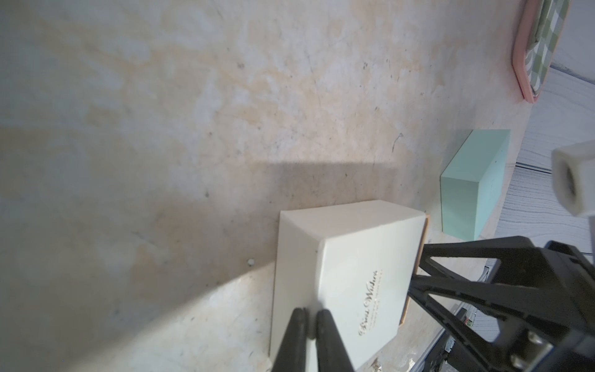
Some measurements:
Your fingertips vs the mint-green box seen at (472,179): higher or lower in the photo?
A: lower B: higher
A
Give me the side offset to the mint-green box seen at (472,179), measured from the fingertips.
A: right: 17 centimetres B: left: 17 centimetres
A
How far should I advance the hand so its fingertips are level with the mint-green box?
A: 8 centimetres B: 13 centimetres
B
